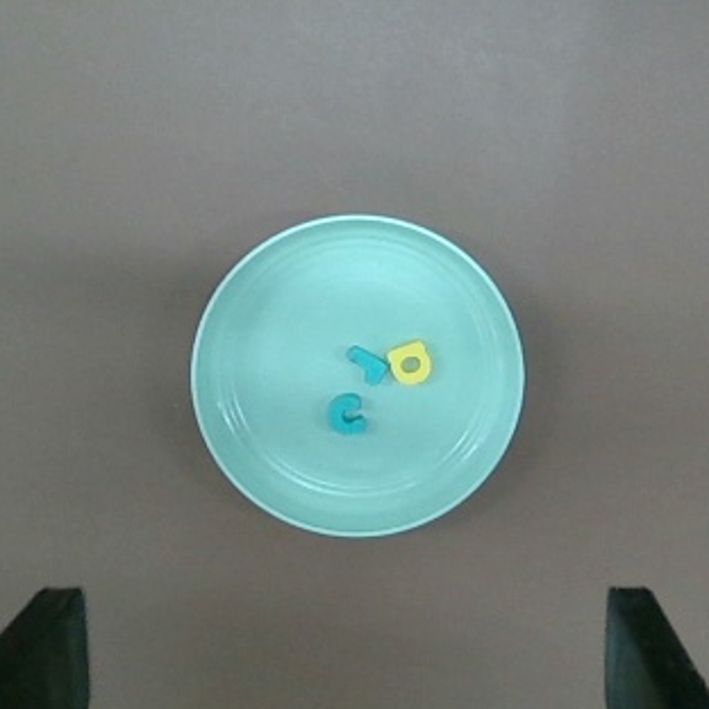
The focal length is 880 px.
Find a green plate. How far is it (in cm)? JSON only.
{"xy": [339, 285], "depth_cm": 53.4}
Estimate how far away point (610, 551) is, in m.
0.573
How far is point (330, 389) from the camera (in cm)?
54.3
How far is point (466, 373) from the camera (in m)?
0.543
